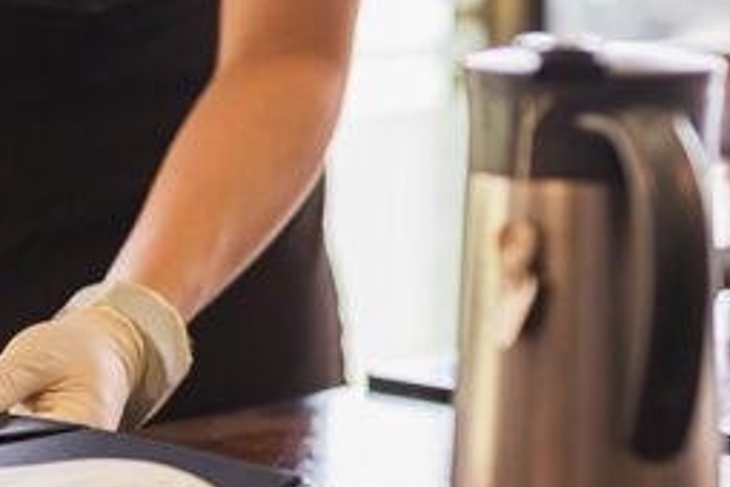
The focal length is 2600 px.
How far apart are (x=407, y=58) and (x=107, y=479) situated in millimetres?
2942

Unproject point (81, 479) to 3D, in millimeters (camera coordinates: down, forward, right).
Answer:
(102, 1112, -122)

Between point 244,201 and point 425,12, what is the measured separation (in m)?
2.38

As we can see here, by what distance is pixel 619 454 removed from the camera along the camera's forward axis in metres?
1.01

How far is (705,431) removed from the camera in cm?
104

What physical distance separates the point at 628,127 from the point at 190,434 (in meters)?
0.53

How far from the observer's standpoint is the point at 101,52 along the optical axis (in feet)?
6.19

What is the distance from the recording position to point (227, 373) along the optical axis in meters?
1.90

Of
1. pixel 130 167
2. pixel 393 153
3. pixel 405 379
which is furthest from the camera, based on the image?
pixel 393 153

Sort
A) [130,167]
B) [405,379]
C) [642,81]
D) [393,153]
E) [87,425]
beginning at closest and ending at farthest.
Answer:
[642,81], [87,425], [405,379], [130,167], [393,153]

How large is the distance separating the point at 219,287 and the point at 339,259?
228 centimetres

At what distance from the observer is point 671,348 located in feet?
3.29

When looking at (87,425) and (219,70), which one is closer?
(87,425)

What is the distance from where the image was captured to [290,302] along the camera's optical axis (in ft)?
6.33

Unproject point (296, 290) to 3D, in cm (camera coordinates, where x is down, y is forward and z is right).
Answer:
(4, 194, -5)

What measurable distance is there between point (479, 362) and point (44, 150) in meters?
0.89

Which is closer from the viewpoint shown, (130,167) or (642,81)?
(642,81)

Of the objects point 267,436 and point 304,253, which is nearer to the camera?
point 267,436

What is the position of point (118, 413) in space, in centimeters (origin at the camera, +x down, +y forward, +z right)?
(9, 142, -14)

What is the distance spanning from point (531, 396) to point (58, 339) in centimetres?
45

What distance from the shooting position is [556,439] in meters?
1.01

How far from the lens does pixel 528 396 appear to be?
1.02 meters

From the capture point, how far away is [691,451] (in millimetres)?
1031
